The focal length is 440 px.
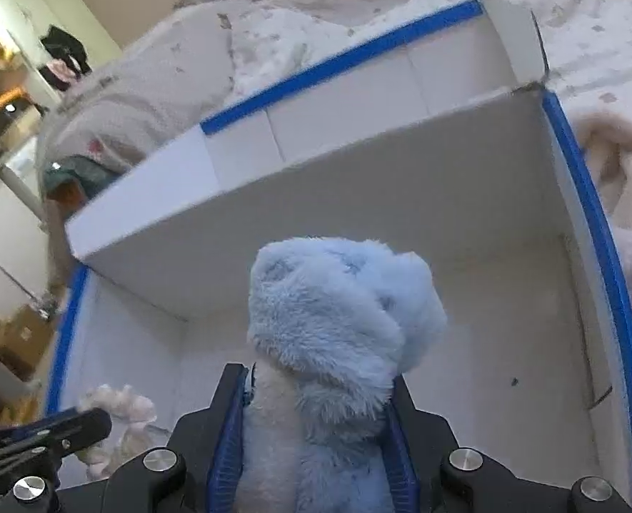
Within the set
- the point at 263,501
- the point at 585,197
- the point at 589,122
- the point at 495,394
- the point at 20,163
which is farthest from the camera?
the point at 20,163

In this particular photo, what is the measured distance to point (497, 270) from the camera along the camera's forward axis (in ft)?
0.84

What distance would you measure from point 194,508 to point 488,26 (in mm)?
408

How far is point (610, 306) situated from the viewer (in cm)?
11.3

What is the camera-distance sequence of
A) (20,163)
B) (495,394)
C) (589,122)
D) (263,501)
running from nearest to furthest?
(263,501) < (495,394) < (589,122) < (20,163)

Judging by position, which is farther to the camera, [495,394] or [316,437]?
[495,394]

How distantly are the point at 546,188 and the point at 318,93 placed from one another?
27.7cm

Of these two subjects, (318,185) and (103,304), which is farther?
(103,304)

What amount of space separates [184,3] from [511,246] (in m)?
1.56

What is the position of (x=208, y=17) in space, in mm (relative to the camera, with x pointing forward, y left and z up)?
(1009, 282, 630)

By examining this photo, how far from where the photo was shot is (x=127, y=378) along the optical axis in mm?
318

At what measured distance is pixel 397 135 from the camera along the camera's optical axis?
0.19m

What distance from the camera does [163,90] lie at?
2.259ft

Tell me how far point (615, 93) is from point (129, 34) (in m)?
1.79

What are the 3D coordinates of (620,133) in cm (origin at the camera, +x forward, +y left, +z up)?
(26.5, -23.0, 9.4)

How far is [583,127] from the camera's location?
0.965ft

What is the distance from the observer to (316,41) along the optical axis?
0.94m

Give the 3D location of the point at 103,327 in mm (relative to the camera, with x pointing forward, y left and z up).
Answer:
(311, 165, -55)

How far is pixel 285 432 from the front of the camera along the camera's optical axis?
96mm

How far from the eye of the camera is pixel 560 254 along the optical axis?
23.6 cm

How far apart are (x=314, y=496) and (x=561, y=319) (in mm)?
190

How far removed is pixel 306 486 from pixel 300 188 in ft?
0.53

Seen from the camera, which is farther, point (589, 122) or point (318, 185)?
point (589, 122)
